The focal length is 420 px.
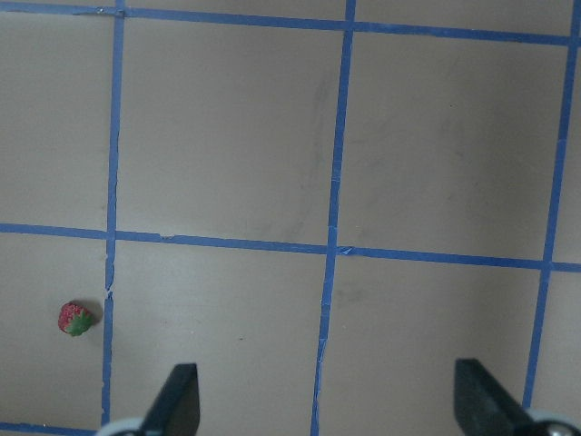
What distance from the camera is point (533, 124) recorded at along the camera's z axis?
1.458 ft

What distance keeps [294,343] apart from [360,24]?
35.1cm

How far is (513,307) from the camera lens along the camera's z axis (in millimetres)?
466

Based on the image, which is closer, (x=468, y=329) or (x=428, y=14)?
(x=428, y=14)

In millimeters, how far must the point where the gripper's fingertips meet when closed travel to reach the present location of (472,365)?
53

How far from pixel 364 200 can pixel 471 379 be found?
33.3 centimetres

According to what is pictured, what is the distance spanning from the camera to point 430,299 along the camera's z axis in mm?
467

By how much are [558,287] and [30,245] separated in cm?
58.6

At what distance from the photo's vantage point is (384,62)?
1.444 feet

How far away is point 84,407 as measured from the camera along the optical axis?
0.488 m

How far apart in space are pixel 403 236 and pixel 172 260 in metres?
0.255

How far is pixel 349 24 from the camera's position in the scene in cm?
43.7

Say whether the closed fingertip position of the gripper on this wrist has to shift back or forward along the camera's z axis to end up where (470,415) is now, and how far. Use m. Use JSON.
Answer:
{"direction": "back", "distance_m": 0.029}

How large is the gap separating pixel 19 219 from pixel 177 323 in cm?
20.9

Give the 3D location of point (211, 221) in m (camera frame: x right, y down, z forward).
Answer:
(-0.088, 0.002, 0.462)

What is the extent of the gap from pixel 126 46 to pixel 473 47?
0.362m

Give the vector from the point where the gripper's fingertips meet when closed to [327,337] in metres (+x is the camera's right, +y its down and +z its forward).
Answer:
(0.028, 0.075, 0.314)

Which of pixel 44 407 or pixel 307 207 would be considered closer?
pixel 307 207

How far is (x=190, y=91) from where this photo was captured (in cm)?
44.7

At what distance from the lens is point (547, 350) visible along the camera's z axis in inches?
18.54

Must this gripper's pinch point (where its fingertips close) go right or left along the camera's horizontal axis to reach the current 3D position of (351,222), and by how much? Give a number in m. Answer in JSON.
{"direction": "right", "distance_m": 0.053}

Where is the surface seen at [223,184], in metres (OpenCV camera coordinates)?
(-0.074, -0.037, 0.457)

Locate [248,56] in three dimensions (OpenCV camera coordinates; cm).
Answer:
(-4.6, -17.0, 44.2)

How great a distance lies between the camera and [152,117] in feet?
1.478
